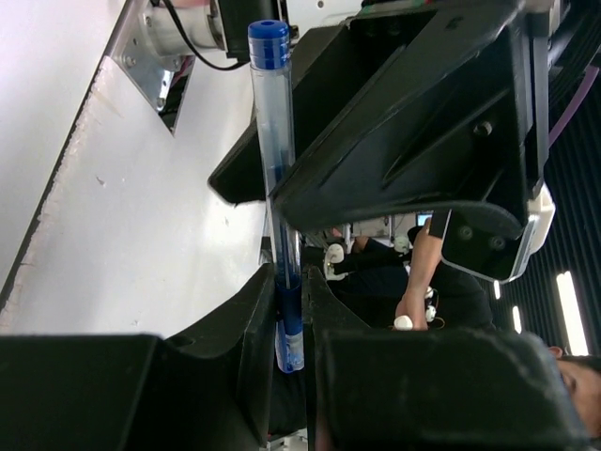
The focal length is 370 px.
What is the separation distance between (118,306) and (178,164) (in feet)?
0.66

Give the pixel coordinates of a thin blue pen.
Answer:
(272, 160)

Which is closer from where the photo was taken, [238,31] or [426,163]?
[426,163]

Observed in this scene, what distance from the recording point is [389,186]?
114mm

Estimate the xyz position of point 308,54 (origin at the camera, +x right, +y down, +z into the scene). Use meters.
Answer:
(0.002, -0.063, 0.135)

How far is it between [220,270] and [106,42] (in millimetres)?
361

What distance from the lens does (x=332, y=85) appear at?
0.14m

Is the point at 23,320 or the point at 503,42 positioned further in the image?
the point at 23,320

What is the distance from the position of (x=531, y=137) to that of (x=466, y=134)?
0.105ft

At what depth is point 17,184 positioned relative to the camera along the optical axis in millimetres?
274

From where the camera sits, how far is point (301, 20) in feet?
1.33

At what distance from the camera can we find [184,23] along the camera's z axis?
411 millimetres

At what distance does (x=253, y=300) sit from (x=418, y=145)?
70 mm

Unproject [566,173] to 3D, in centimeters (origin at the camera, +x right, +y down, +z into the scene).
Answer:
(208.8, -41.7, 289.5)

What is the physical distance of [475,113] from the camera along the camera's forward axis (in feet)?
0.38

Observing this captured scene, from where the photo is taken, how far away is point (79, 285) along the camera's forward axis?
1.072 ft

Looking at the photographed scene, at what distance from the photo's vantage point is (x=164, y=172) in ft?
1.50

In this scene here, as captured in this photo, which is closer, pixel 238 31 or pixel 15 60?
pixel 15 60
